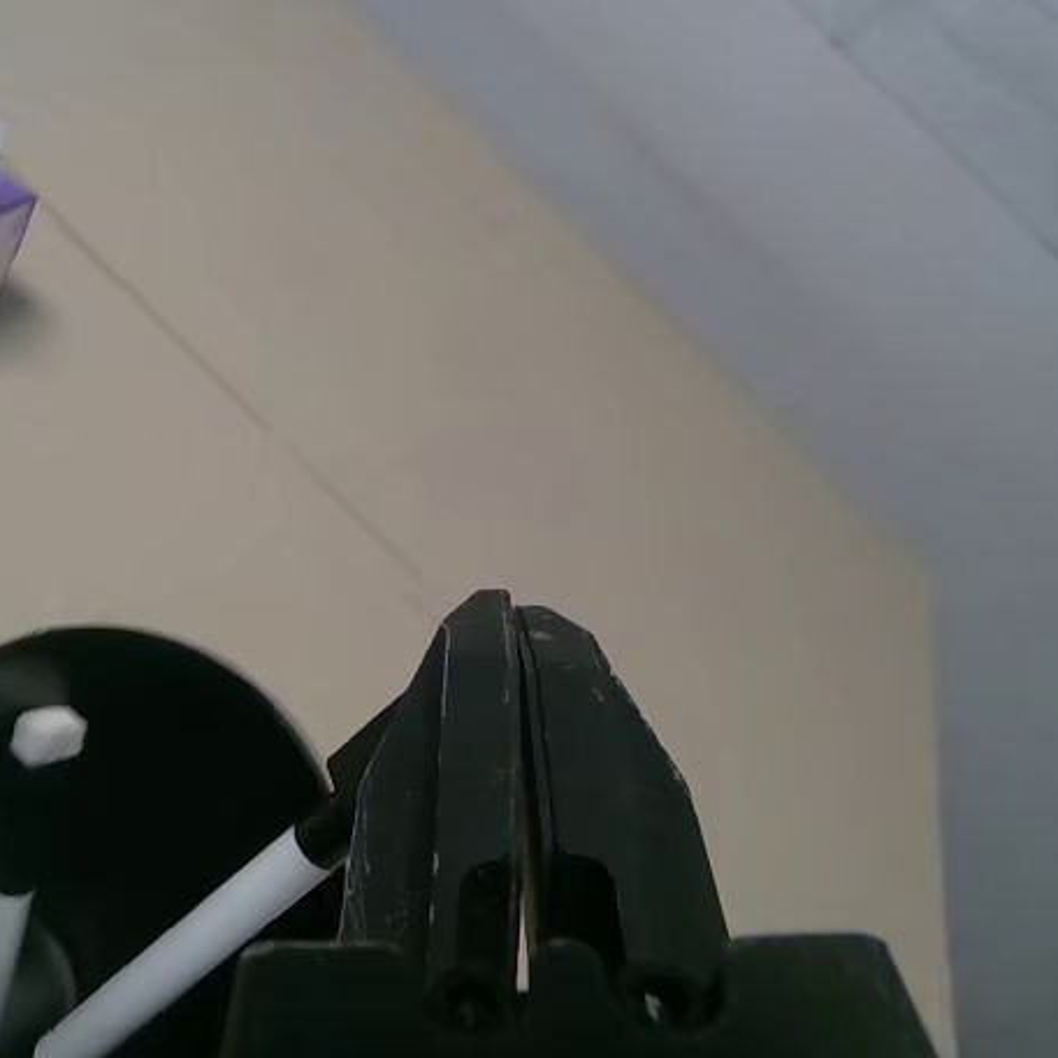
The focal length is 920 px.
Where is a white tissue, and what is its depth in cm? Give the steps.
Position in the image: (47, 732)
Opposite edges: (12, 736), (84, 736)
Size in pixels = 84 - 12 = 72 px
Physical size ≈ 1.4 cm
Distance = focal length · physical size / size in pixels = 920 · 1.4 / 72 = 17.9 cm
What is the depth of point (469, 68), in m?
1.049
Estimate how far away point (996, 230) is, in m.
0.903
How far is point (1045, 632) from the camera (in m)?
1.182
